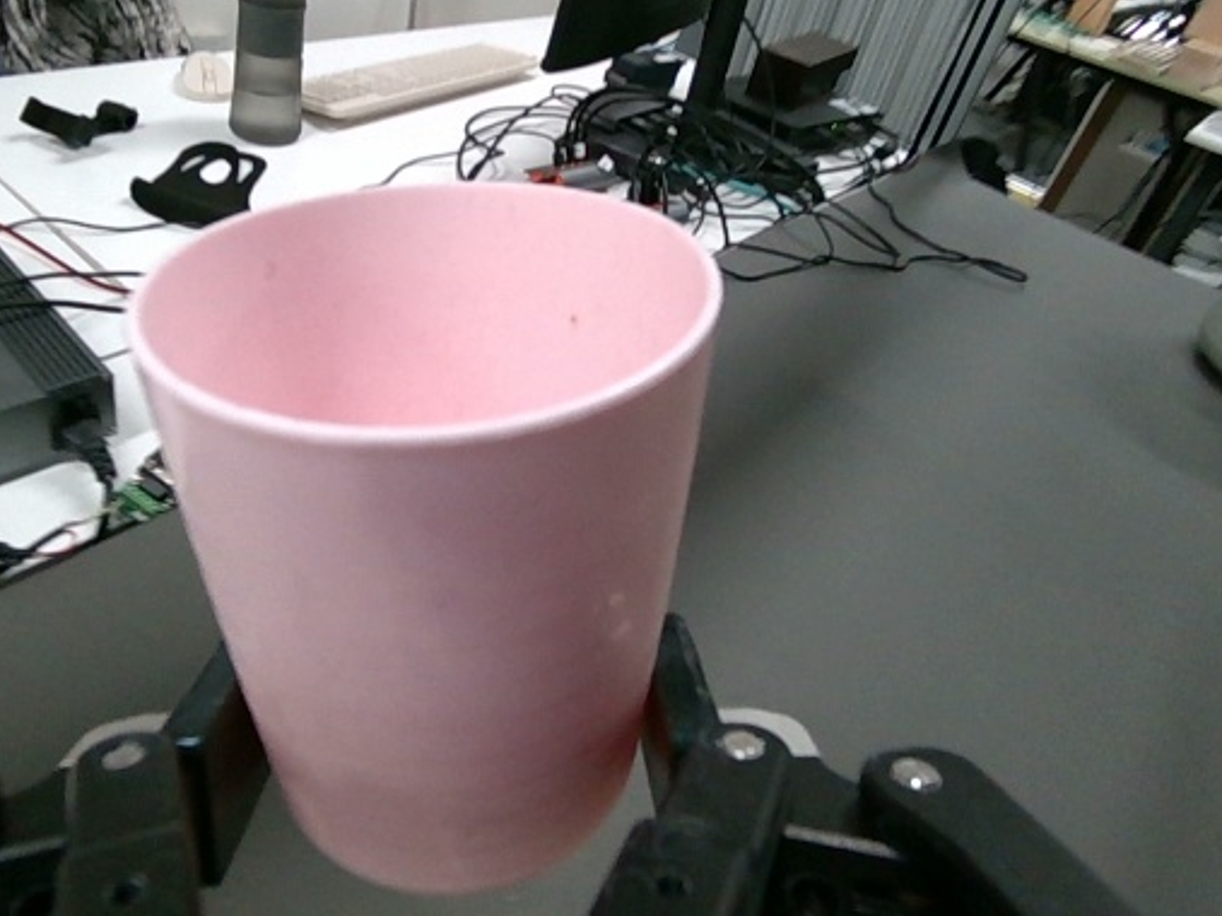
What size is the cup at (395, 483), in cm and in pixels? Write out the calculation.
Real size ≈ 9.6 cm
Edge pixels: (334, 859), (445, 185)
Apparent size = √((445 − 334)² + (859 − 185)²) = 683 px
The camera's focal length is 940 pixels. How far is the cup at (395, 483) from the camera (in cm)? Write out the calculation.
Distance from the camera = focal length × real size ÷ apparent size = 940 × 9.6 ÷ 683 = 13.2 cm
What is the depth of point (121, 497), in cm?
56.7
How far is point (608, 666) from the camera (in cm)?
11.2
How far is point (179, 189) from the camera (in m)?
0.90
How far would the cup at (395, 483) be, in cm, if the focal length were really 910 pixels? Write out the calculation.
Distance from the camera = focal length × real size ÷ apparent size = 910 × 9.6 ÷ 683 = 12.8 cm
